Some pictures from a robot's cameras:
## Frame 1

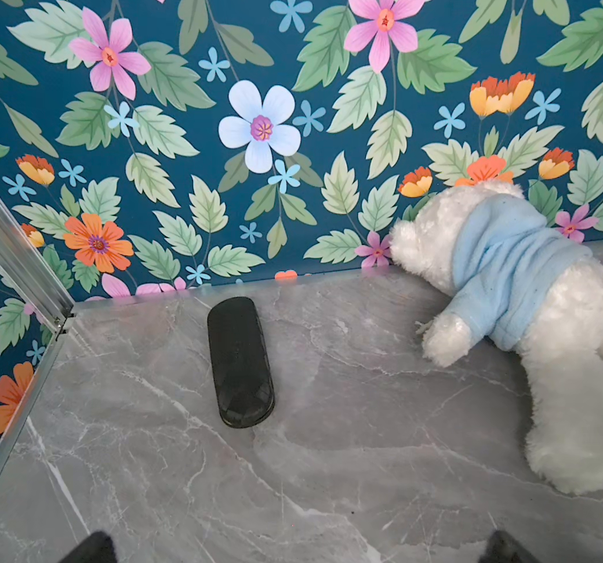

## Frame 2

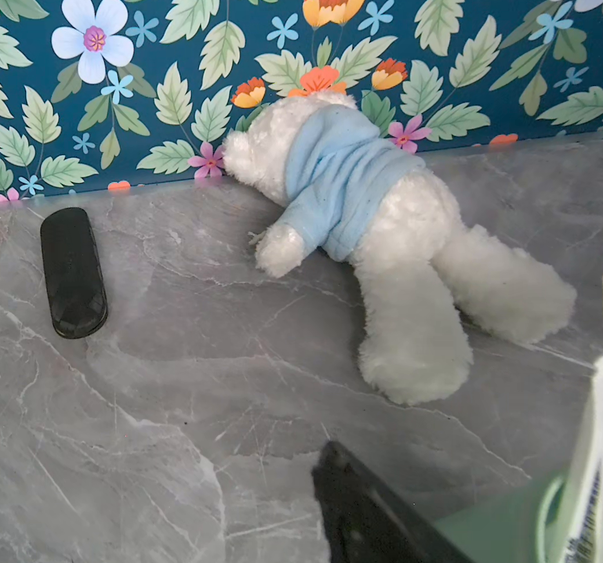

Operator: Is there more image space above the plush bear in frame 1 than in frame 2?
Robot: yes
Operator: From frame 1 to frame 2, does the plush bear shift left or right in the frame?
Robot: left
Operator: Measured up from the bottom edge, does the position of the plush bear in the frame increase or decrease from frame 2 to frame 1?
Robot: decrease
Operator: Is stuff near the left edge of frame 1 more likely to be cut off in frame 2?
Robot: yes
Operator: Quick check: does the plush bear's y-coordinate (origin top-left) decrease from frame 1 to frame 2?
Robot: yes
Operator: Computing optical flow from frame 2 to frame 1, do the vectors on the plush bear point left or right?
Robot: right
